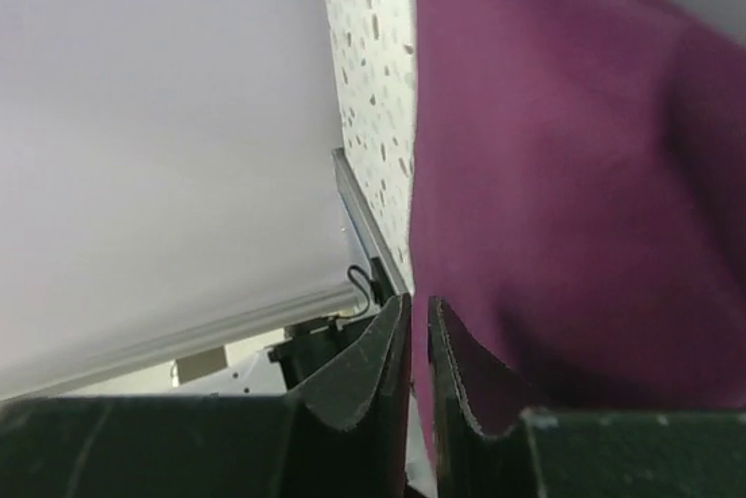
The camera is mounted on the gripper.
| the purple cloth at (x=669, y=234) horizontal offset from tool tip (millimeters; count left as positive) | -57 |
